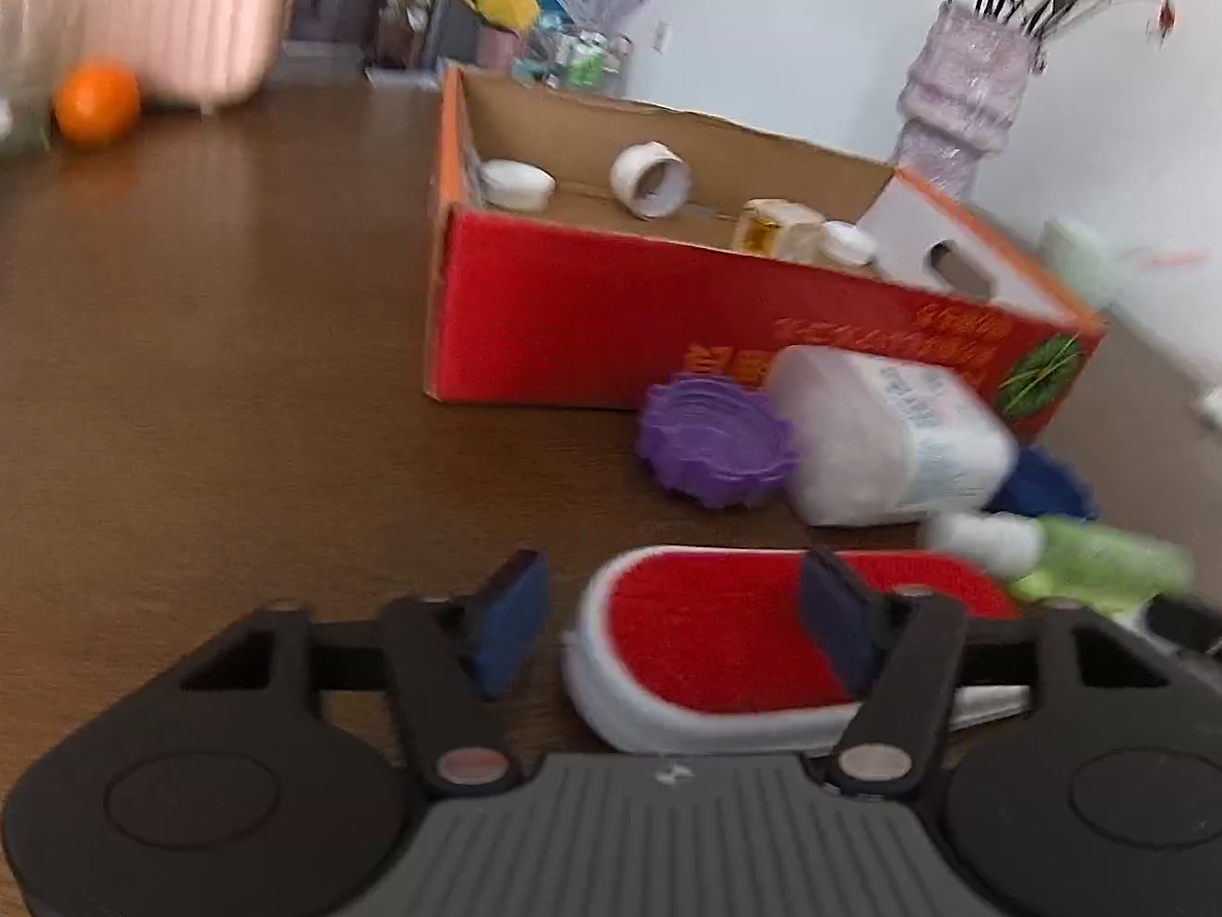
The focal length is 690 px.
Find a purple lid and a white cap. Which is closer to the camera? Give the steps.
Purple lid: at (712, 442), depth ~ 21.9 cm
White cap: at (516, 184), depth ~ 36.8 cm
Depths: 21.9 < 36.8
Answer: purple lid
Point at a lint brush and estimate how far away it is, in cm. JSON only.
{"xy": [727, 645], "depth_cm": 13.9}
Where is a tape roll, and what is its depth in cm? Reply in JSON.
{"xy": [650, 177], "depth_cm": 41.5}
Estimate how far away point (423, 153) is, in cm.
41.5
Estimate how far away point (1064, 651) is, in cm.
7.7
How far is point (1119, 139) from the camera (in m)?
0.680
